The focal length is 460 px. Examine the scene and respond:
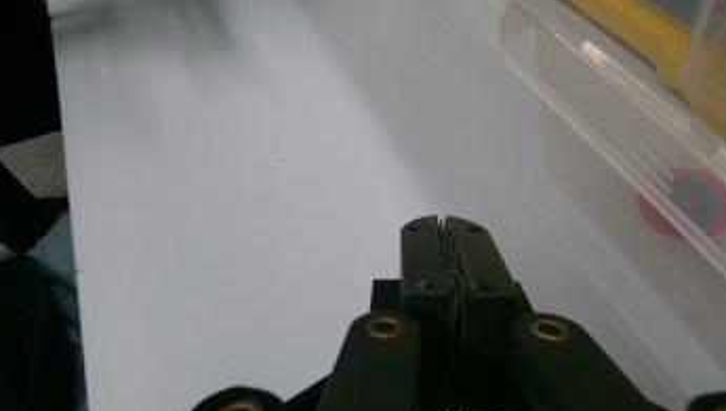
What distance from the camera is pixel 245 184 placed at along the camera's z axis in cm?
25.9

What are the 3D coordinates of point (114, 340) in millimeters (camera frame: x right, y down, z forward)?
(-123, 67, 232)

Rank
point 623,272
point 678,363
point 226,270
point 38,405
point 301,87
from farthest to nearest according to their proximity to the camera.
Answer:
point 38,405, point 301,87, point 226,270, point 623,272, point 678,363

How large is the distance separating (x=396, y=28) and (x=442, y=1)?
0.03m

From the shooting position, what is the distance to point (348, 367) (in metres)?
0.06

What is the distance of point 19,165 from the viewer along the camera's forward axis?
137.1 centimetres

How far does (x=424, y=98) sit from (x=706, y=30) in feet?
0.42

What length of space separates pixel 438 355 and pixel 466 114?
0.579ft

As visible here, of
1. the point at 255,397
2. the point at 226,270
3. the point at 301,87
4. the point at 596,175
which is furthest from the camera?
the point at 301,87

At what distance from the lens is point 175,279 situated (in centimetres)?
24.0

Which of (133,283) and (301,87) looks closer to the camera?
(133,283)

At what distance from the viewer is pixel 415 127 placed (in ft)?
0.79

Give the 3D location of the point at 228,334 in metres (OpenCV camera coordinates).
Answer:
(-0.062, 0.059, 0.213)

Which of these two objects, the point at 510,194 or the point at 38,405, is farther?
the point at 38,405

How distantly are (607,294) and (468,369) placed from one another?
11.7 cm

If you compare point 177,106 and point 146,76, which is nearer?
point 177,106

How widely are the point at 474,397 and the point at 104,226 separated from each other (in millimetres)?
265

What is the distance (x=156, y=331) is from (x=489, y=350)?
0.646 feet

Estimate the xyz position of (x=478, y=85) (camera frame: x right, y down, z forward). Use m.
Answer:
(0.062, -0.064, 0.241)

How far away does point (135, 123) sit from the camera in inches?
12.66

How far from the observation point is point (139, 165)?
0.30 meters

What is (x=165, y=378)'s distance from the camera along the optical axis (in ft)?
0.69

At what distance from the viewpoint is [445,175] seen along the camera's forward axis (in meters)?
0.22
